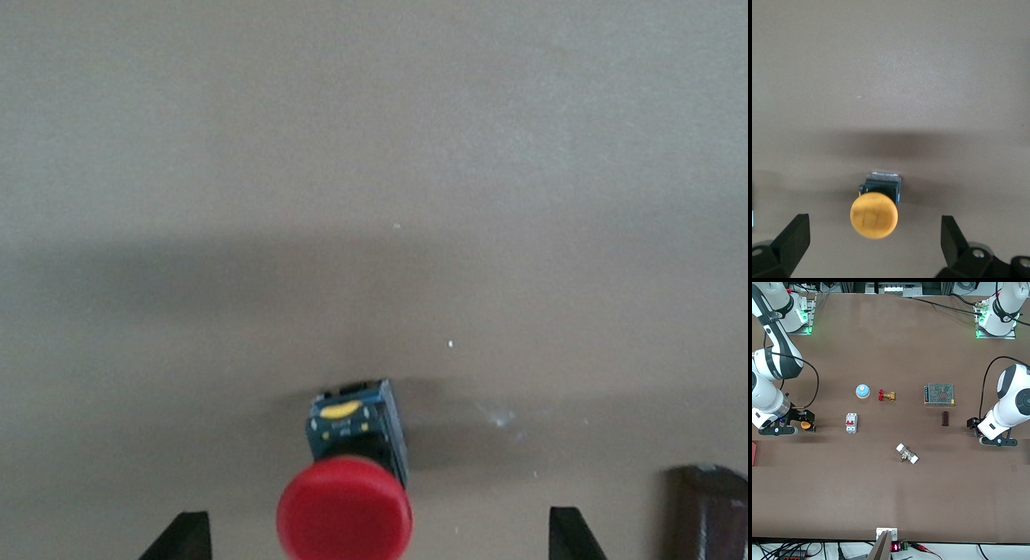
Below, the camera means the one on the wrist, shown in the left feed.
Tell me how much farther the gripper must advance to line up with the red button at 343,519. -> 0.9cm
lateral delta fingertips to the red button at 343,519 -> 1.2cm left
